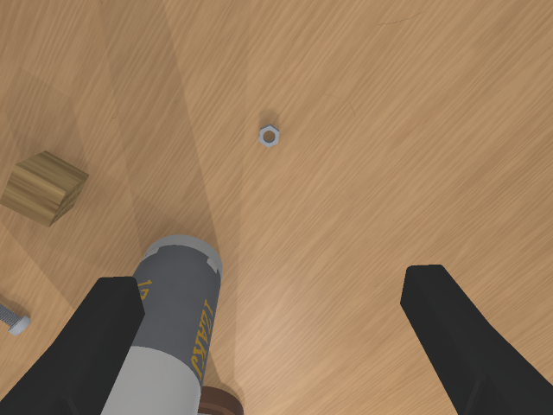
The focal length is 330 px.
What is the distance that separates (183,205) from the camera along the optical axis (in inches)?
9.61

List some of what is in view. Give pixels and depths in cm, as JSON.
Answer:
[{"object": "nut", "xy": [269, 142], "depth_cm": 22.1}, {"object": "bottle", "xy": [170, 329], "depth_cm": 17.4}, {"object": "block", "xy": [43, 188], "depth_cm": 20.2}]

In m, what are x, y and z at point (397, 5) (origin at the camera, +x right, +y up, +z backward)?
(0.072, 0.119, -0.194)

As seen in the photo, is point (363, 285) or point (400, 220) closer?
point (400, 220)

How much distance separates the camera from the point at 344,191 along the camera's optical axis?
0.24 metres

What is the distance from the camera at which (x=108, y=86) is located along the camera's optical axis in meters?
0.21

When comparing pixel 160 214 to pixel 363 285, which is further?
pixel 363 285

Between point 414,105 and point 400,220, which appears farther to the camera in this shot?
point 400,220

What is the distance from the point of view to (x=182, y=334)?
0.579 feet

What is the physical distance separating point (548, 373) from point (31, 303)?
0.50 m

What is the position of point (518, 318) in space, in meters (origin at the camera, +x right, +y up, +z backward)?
(0.225, -0.103, -0.306)

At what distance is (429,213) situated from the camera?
25.5 cm

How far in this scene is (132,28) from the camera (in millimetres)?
194

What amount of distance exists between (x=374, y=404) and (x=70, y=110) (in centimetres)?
38.9

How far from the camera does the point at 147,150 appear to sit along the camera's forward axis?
0.23 metres

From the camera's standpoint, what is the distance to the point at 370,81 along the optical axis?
21.2cm

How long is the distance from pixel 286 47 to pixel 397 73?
7.2 centimetres

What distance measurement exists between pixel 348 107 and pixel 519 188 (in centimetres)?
14.9
